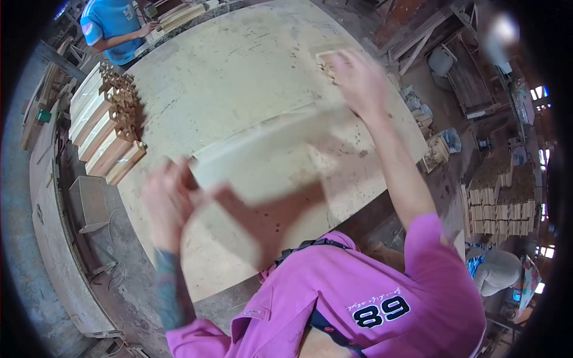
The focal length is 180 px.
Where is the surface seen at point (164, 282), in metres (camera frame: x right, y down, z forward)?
(-0.189, 0.151, 0.224)

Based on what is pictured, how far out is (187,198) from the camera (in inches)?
9.67

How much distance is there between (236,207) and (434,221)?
509 mm

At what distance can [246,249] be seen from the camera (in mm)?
553

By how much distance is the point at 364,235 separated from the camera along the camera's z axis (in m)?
1.52

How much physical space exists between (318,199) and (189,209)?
0.42 metres

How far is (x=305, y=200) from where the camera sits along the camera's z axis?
1.883 ft

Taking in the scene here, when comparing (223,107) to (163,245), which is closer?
(163,245)

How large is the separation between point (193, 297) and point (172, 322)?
1.226ft

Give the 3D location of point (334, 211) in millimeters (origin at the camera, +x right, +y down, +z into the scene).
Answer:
(174, 76, 585)

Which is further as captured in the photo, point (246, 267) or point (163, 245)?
point (246, 267)

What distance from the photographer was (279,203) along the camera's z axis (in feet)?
1.85

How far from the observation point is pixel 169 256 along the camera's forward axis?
0.23 metres

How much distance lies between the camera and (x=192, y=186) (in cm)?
25.4

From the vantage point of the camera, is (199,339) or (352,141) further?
(352,141)

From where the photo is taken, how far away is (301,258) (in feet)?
1.36

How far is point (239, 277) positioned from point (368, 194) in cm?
53.0

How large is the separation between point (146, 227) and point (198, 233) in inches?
13.50

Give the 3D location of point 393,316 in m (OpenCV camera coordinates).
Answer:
(0.124, 0.142, 0.138)

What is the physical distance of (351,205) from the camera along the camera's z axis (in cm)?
59.1

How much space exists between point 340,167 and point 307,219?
0.668 feet
